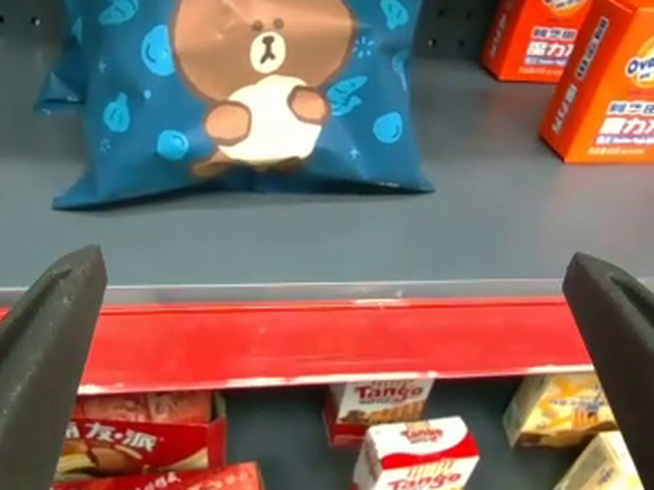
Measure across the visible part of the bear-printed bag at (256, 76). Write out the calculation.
Physical size ≈ 16.5 cm
Edges: (86, 82), (408, 71)
Size in pixels = √((408 - 86)² + (82 - 71)²) = 322 px
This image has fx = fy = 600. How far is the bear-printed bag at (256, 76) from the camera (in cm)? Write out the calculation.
Distance = focal length × physical size / size in pixels = 600 × 16.5 / 322 = 30.7 cm
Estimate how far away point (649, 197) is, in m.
0.38
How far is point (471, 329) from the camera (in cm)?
29.4
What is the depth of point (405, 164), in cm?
33.2
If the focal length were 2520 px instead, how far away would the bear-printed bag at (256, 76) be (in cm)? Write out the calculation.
Distance = focal length × physical size / size in pixels = 2520 × 16.5 / 322 = 129.1 cm
